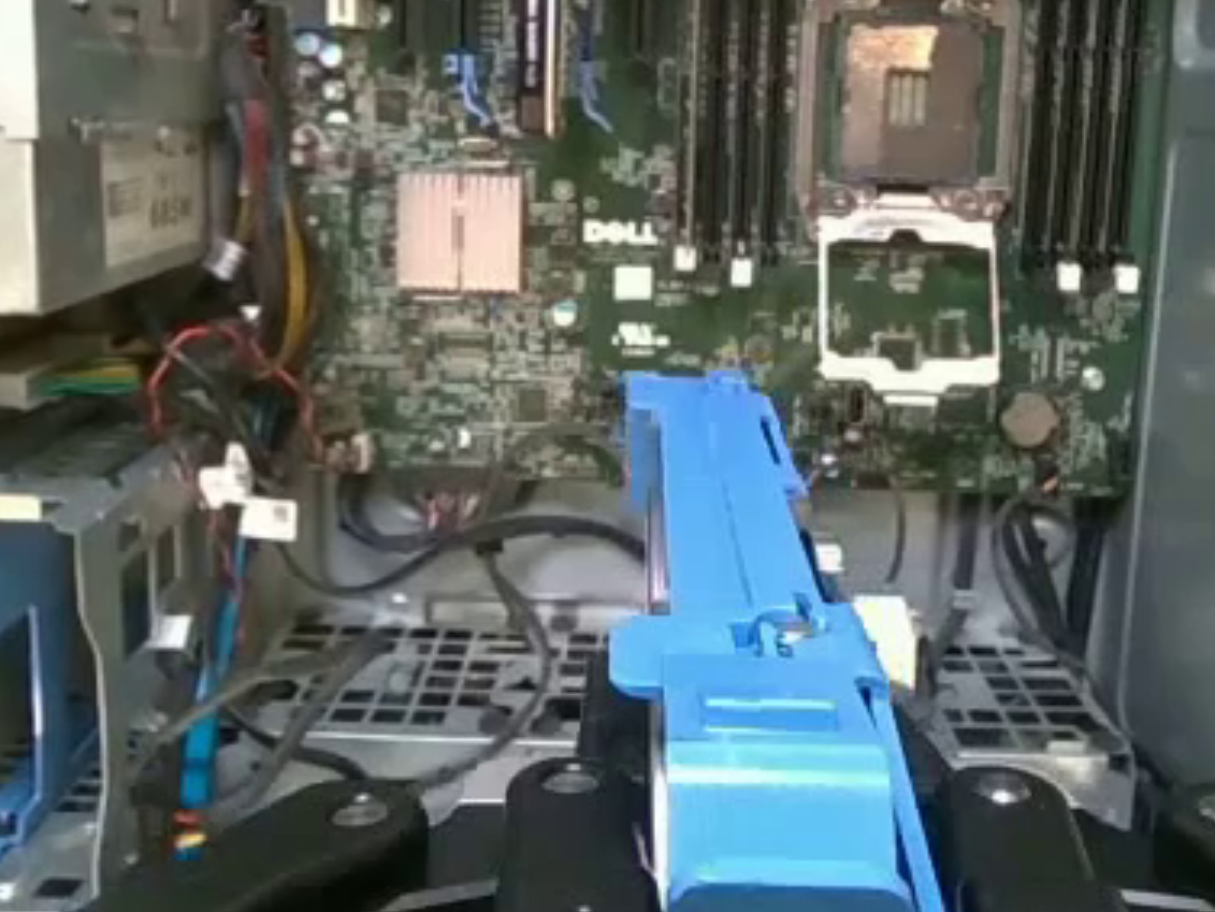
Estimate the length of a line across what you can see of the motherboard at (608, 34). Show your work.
Physical size: about 31.8 cm
Opposite edges: (277, 24), (1166, 52)
Size in the image = sqrt((1166 - 277)^2 + (52 - 24)^2) = 889 px
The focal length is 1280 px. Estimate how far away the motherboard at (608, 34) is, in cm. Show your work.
Distance = focal length * physical size / size in the image = 1280 * 31.8 / 889 = 45.8 cm
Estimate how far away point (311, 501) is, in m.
0.501
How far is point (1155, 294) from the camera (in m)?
0.467
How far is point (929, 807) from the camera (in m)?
0.113
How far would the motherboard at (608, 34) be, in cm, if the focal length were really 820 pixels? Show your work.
Distance = focal length * physical size / size in the image = 820 * 31.8 / 889 = 29.3 cm
